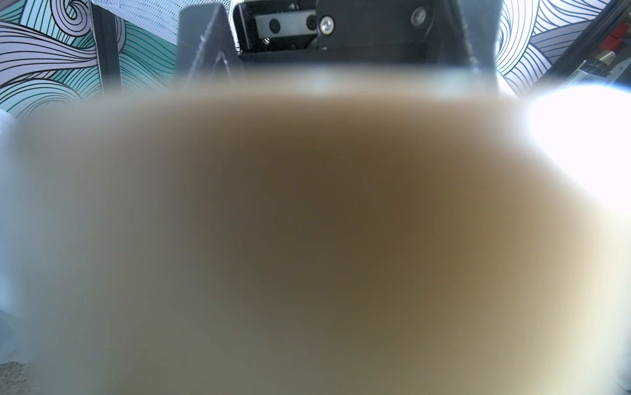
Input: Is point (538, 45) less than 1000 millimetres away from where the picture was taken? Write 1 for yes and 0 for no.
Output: 1
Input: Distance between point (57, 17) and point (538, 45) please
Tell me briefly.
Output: Straight line: 1051 millimetres.
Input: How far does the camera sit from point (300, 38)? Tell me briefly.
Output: Estimated at 120 millimetres.
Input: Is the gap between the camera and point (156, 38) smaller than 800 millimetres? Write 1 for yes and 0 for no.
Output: 1
